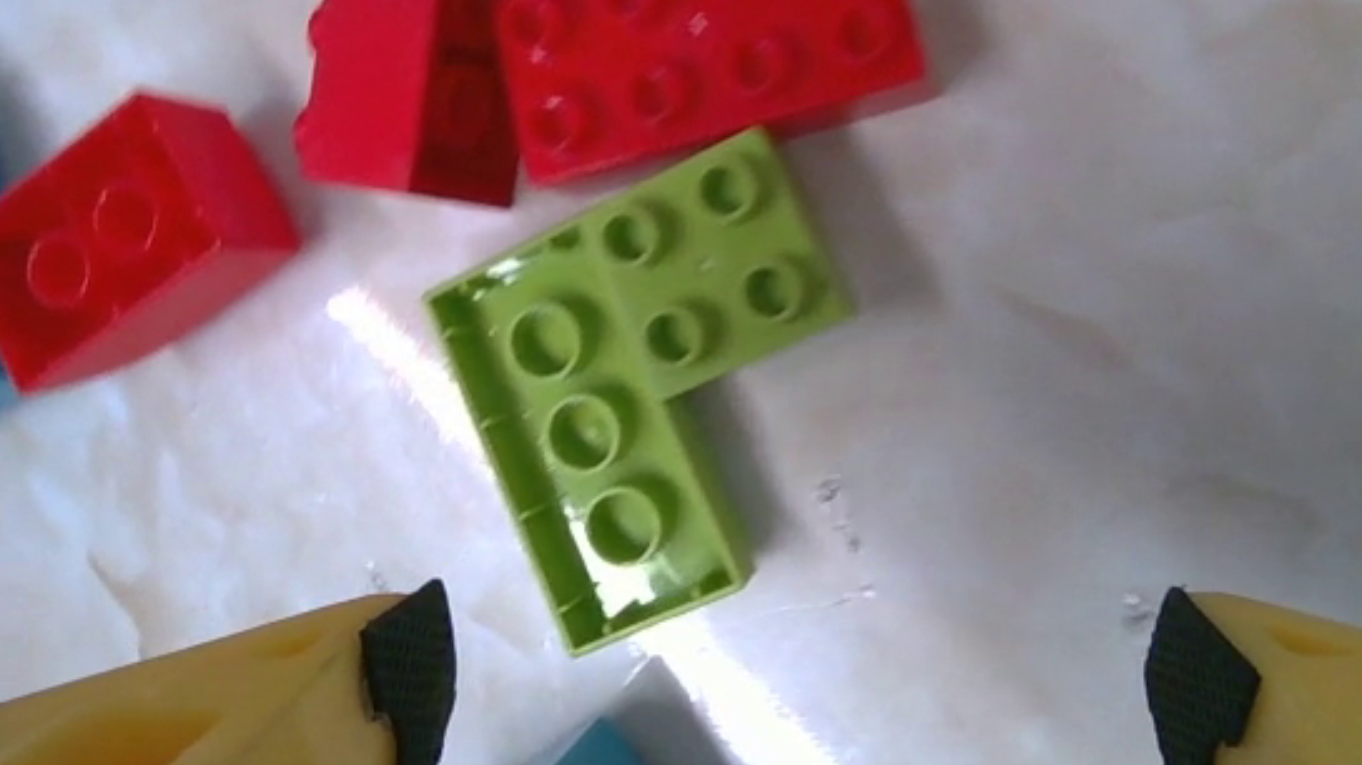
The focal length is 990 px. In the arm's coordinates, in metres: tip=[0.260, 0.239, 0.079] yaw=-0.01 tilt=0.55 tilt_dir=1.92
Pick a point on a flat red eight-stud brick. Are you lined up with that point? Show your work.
Flat red eight-stud brick: pixel (711, 33)
Spot straight below the gripper: (882, 513)
Gap right in the picture ≈ -0.023 m
Gap up in the picture ≈ 0.074 m
Picture right, in the arm's axes = (cos(yaw), sin(yaw)) = (cos(-0.01), sin(-0.01)) = (1.000, -0.010)
Picture up, in the arm's axes = (-sin(yaw), cos(yaw)) = (0.010, 1.000)
Move = gap right × picture right + gap up × picture up = -0.023 × (1.000, -0.010) + 0.074 × (0.010, 1.000) = (-0.022, 0.074) m
New position = tip + move = (0.260, 0.239) + (-0.022, 0.074) = (0.238, 0.313) m
Length of the move = √((-0.022)² + 0.074²) = 0.077 m
Lined up (within 0.02 m)? 0.077 ≥ 0.02, so no
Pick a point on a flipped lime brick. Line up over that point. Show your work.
Flipped lime brick: pixel (603, 500)
Spot straight below the gripper: (882, 513)
Gap right in the picture ≈ -0.044 m
Gap up in the picture ≈ 0.002 m
Picture right, in the arm's axes = (cos(yaw), sin(yaw)) = (cos(-0.01), sin(-0.01)) = (1.000, -0.010)
Picture up, in the arm's axes = (-sin(yaw), cos(yaw)) = (0.010, 1.000)
Move = gap right × picture right + gap up × picture up = -0.044 × (1.000, -0.010) + 0.002 × (0.010, 1.000) = (-0.044, 0.002) m
New position = tip + move = (0.260, 0.239) + (-0.044, 0.002) = (0.216, 0.241) m
Length of the move = √((-0.044)² + 0.002²) = 0.044 m
Lined up before moving (within 0.02 m)? 0.044 ≥ 0.02, so no
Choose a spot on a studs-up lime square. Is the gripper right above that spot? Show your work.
Studs-up lime square: pixel (703, 264)
Spot straight below the gripper: (882, 513)
Gap right in the picture ≈ -0.024 m
Gap up in the picture ≈ 0.040 m
Picture right, in the arm's axes = (cos(yaw), sin(yaw)) = (cos(-0.01), sin(-0.01)) = (1.000, -0.010)
Picture up, in the arm's axes = (-sin(yaw), cos(yaw)) = (0.010, 1.000)
Move = gap right × picture right + gap up × picture up = -0.024 × (1.000, -0.010) + 0.040 × (0.010, 1.000) = (-0.024, 0.040) m
New position = tip + move = (0.260, 0.239) + (-0.024, 0.040) = (0.236, 0.279) m
Length of the move = √((-0.024)² + 0.040²) = 0.047 m
Lined up (within 0.02 m)? 0.047 ≥ 0.02, so no
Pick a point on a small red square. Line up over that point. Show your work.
Small red square: pixel (126, 232)
Spot straight below the gripper: (882, 513)
Gap right in the picture ≈ -0.125 m
Gap up in the picture ≈ 0.046 m
Picture right, in the arm's axes = (cos(yaw), sin(yaw)) = (cos(-0.01), sin(-0.01)) = (1.000, -0.010)
Picture up, in the arm's axes = (-sin(yaw), cos(yaw)) = (0.010, 1.000)
Move = gap right × picture right + gap up × picture up = -0.125 × (1.000, -0.010) + 0.046 × (0.010, 1.000) = (-0.125, 0.047) m
New position = tip + move = (0.260, 0.239) + (-0.125, 0.047) = (0.135, 0.286) m
Length of the move = √((-0.125)² + 0.047²) = 0.134 m
Lined up before moving (within 0.02 m)? 0.134 ≥ 0.02, so no
